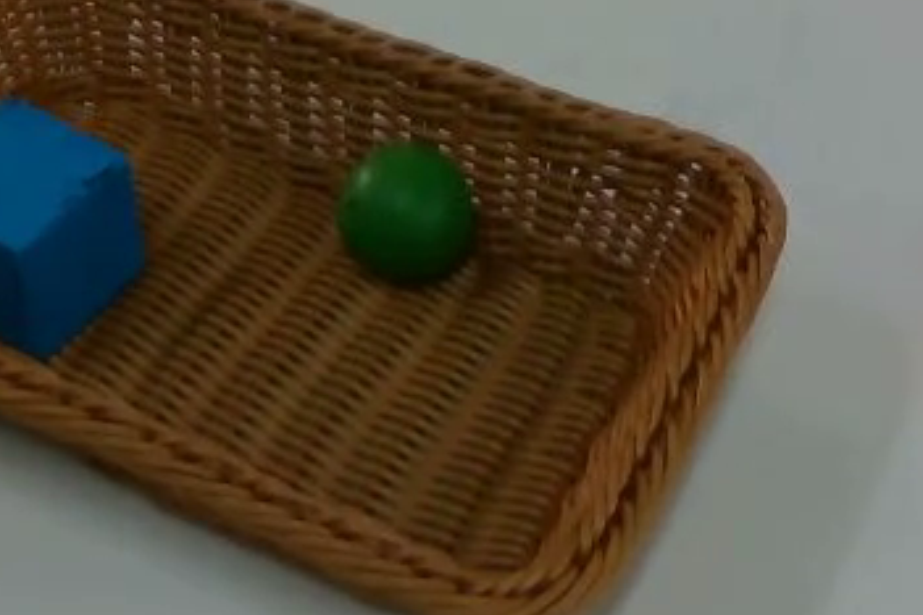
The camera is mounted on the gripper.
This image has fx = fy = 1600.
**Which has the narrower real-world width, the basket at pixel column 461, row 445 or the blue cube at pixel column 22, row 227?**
blue cube

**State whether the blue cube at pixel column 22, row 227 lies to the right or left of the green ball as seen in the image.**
left

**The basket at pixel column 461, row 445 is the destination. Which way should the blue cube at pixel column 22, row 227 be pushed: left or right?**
right

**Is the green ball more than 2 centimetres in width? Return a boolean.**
True

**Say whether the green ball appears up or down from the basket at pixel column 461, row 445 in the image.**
up

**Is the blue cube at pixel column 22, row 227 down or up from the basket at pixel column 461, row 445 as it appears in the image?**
up

